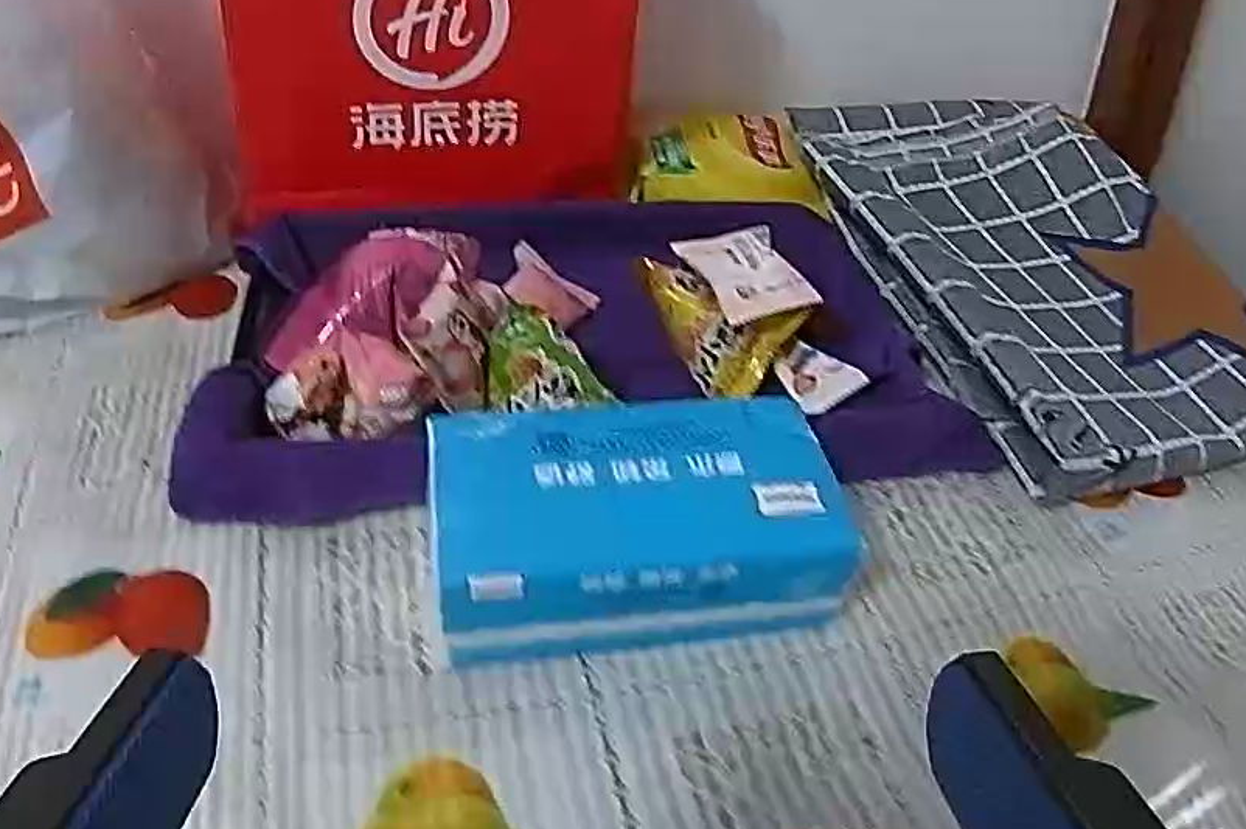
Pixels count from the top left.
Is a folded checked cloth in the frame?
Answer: Yep.
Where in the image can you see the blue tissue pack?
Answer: (645,525)
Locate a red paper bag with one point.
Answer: (431,5)
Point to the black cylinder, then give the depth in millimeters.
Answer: Not in view.
